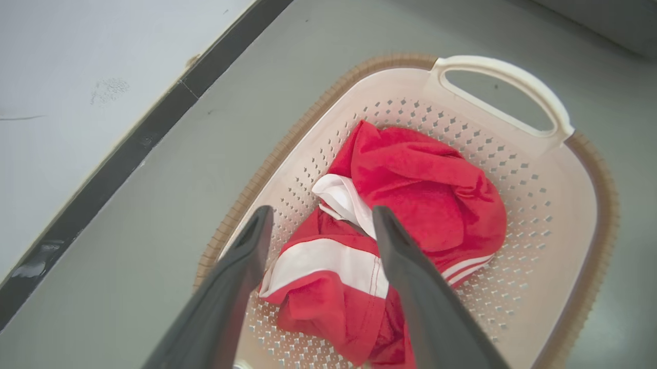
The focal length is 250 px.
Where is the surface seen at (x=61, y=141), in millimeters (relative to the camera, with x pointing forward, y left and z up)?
(284, 318, 42)

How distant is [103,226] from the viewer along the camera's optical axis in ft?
1.06

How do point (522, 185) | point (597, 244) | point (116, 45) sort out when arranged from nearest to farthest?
point (597, 244) < point (522, 185) < point (116, 45)

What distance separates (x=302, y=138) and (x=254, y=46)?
0.28m

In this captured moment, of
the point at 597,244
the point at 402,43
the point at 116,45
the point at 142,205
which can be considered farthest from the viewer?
the point at 402,43

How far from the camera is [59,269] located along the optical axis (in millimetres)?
309

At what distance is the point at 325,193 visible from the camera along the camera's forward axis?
0.25 metres

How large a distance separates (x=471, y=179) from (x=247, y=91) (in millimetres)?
312

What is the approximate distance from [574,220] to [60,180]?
0.55m

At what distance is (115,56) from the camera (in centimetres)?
27.7

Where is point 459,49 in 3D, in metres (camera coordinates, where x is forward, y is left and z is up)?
(0.372, -0.197, 0.192)

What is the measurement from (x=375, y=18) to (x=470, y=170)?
0.31 m

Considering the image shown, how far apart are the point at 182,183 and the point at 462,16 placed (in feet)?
1.61

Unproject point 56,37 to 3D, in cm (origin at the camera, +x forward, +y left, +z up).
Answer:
(22.3, 26.1, 13.5)

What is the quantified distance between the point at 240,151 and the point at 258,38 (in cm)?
19.4

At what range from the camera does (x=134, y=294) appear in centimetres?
29.6

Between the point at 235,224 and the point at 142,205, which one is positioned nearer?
the point at 235,224

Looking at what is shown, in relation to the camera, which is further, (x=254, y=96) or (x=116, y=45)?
(x=254, y=96)

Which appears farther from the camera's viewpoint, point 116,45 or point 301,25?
point 301,25

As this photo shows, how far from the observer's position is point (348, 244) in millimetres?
241

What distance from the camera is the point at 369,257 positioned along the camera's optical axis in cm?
23.6

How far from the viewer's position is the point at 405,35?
38.5 centimetres

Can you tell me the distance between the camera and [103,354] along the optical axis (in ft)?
0.91
